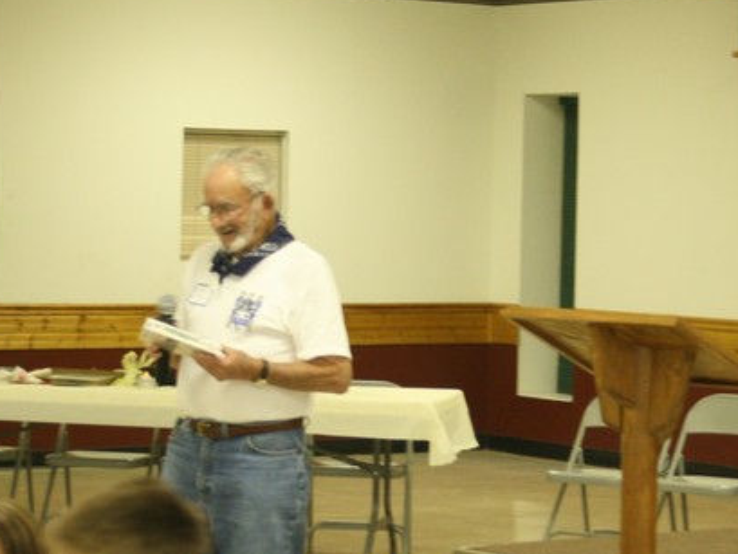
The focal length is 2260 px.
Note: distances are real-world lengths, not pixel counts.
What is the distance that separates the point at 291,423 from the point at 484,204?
8536mm

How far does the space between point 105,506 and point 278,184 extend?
34.5 feet

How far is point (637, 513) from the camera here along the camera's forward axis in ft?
17.3

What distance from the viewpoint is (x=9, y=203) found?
12499 mm

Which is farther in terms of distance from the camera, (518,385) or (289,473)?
(518,385)

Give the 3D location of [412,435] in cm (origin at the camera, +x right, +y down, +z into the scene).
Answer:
(17, 61, 864)

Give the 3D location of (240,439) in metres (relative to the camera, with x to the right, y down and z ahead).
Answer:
(-0.32, 0.40, 5.63)

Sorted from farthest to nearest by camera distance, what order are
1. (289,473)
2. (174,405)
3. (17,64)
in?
(17,64), (174,405), (289,473)

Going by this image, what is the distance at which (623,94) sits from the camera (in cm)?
1314

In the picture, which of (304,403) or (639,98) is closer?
(304,403)

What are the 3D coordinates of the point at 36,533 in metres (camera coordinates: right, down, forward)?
(-0.55, 0.42, 3.75)

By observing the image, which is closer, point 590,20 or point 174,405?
point 174,405

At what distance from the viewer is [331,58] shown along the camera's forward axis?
44.3 feet

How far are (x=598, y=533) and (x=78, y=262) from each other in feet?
15.2

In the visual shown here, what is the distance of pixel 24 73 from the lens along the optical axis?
12486 mm

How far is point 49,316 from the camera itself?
12.6 m

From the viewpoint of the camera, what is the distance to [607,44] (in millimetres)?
13294

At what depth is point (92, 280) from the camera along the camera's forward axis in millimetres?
12759

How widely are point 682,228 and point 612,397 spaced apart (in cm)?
758

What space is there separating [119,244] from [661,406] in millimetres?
7881

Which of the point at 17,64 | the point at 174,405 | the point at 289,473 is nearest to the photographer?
the point at 289,473

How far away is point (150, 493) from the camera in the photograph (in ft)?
9.51

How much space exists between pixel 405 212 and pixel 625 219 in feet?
4.75
